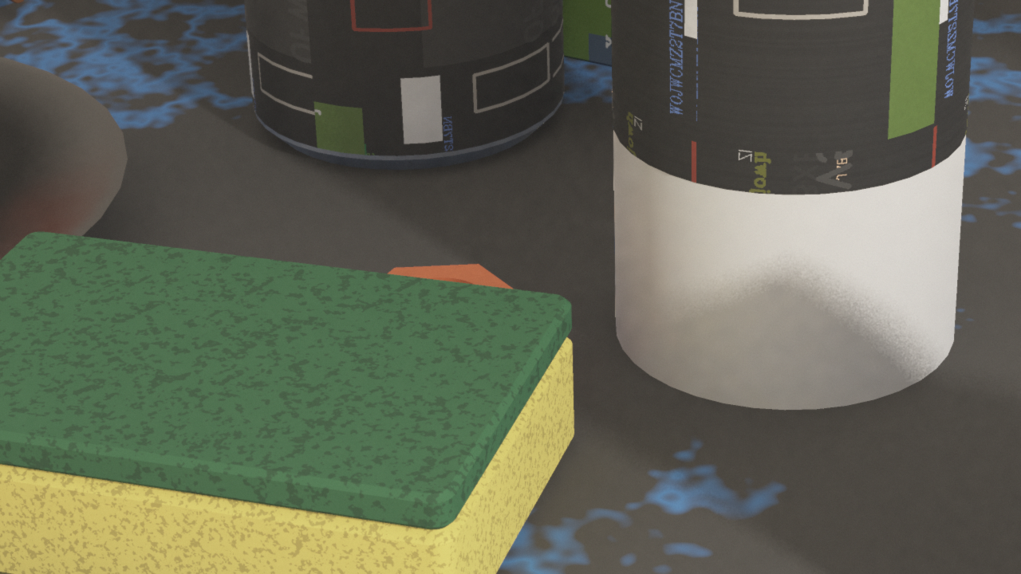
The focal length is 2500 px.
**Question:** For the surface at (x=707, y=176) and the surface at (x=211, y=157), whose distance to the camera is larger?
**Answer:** surface at (x=211, y=157)

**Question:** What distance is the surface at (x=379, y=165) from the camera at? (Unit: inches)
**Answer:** 19.9

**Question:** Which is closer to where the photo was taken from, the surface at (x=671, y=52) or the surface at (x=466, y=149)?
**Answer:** surface at (x=671, y=52)

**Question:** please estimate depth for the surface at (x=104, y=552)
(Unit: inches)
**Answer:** 14.6

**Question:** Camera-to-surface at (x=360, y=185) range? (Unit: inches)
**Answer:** 19.8

